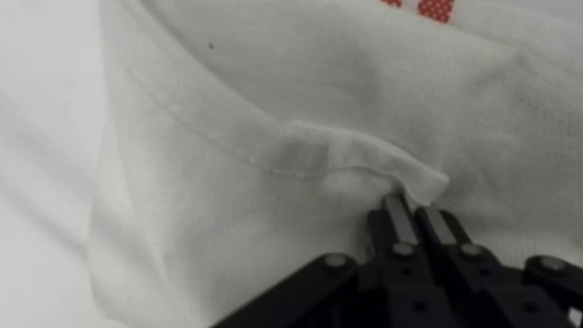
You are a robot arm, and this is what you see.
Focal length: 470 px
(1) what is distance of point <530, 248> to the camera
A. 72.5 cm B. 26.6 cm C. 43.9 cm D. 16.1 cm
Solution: D
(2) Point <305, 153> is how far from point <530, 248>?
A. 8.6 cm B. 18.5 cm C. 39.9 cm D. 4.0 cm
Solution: A
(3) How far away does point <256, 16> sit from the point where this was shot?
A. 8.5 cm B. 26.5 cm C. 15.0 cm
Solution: C
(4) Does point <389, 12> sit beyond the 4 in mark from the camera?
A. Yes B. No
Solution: A
